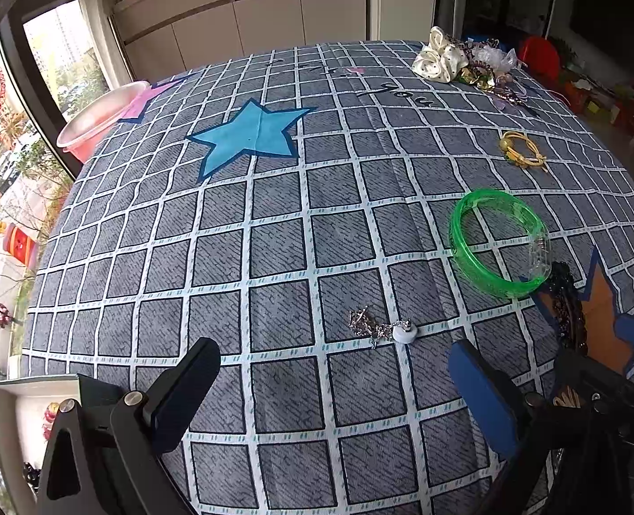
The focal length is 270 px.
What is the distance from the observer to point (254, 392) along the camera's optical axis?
0.123 m

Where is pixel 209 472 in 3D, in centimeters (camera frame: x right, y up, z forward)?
(-5.8, -11.0, 10.2)

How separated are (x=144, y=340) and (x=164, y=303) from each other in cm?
2.8

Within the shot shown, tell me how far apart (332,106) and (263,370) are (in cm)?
24.5

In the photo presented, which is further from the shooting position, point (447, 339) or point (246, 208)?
point (246, 208)

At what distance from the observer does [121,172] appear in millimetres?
236

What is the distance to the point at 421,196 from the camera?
17.7cm

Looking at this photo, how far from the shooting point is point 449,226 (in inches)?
6.38

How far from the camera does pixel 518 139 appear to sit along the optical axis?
205mm

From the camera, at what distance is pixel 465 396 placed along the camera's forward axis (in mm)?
83

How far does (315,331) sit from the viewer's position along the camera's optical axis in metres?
0.137

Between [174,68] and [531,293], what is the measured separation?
4.887 ft

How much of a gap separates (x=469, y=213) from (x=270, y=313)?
14.5 centimetres

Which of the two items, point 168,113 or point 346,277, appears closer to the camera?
point 346,277

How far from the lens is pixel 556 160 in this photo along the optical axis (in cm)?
19.3

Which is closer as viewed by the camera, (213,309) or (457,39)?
(213,309)

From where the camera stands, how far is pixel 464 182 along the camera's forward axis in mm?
181

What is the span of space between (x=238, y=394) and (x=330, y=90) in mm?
299

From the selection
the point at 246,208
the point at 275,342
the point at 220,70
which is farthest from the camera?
the point at 220,70

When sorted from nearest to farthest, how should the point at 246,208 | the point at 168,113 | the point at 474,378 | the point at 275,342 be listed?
the point at 474,378 → the point at 275,342 → the point at 246,208 → the point at 168,113

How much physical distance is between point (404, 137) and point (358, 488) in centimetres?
24.9

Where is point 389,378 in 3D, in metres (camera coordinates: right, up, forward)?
(0.035, -0.059, 0.121)

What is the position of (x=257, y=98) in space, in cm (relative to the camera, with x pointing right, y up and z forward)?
(-7.1, 18.3, 27.4)
